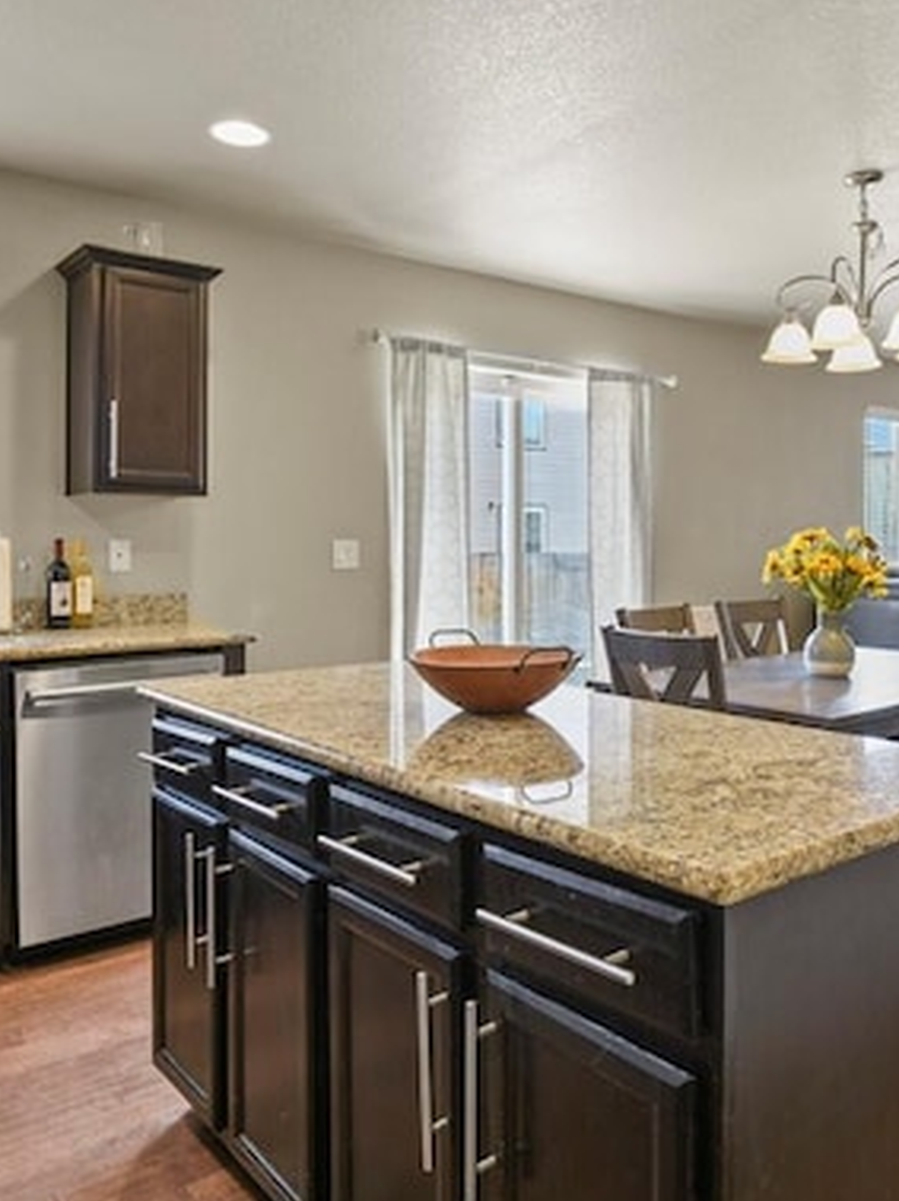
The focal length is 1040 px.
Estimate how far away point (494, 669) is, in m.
1.91
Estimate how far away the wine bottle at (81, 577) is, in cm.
363.5
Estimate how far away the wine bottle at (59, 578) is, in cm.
360.0
